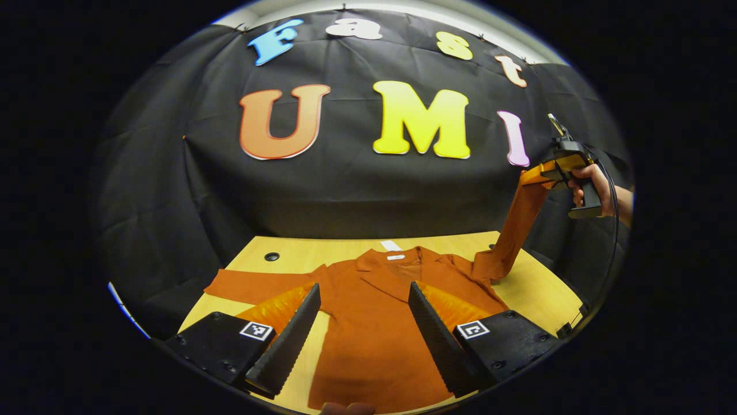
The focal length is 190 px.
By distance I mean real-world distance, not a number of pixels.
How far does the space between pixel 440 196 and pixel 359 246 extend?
13.36 inches

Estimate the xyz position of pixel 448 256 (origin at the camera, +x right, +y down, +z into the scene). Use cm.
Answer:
(26.4, 16.2, 54.1)

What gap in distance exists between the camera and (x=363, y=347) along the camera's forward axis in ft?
0.80

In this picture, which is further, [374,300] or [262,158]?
[262,158]

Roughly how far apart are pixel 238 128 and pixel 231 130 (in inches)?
1.20

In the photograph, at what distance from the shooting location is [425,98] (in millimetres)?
468

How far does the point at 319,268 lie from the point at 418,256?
0.994 ft

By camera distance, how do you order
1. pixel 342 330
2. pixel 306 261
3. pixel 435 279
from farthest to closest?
pixel 306 261 > pixel 435 279 > pixel 342 330

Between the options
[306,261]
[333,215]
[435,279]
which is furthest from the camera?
[333,215]

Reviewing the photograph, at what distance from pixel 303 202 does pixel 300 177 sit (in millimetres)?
92

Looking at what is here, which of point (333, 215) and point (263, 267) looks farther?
point (333, 215)

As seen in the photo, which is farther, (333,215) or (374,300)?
(333,215)

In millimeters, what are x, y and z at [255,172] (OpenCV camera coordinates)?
(-360, -147, 505)

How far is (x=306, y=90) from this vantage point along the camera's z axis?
437 mm

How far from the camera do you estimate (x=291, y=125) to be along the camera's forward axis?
0.47 m

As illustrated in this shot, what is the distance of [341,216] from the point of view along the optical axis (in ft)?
1.99

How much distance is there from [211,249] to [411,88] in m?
0.99

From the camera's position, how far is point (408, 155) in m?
0.53

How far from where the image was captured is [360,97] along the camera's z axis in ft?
1.51

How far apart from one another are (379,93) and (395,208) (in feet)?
1.43

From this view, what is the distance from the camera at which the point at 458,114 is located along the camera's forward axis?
1.603 ft

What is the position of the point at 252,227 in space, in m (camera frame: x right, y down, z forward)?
(-0.451, 0.069, 0.625)

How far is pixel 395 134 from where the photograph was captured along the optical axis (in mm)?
506
